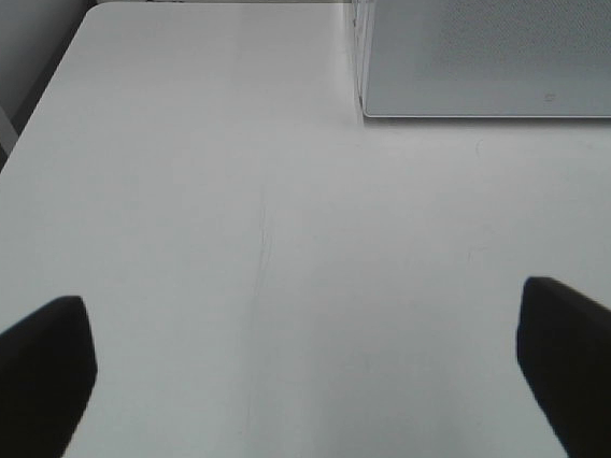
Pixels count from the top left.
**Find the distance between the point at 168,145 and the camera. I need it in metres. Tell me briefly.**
The camera is separated from the point at 168,145 by 0.529 m.

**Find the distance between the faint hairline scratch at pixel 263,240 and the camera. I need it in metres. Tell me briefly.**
The camera is separated from the faint hairline scratch at pixel 263,240 by 0.454 m.

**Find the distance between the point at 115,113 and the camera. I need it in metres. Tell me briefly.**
The camera is separated from the point at 115,113 by 0.561 m.

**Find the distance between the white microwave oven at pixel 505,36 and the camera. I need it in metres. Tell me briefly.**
The camera is separated from the white microwave oven at pixel 505,36 by 0.447 m.

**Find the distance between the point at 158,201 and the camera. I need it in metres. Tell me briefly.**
The camera is separated from the point at 158,201 by 0.484 m.

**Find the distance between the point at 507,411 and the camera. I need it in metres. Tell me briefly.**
The camera is separated from the point at 507,411 by 0.364 m.

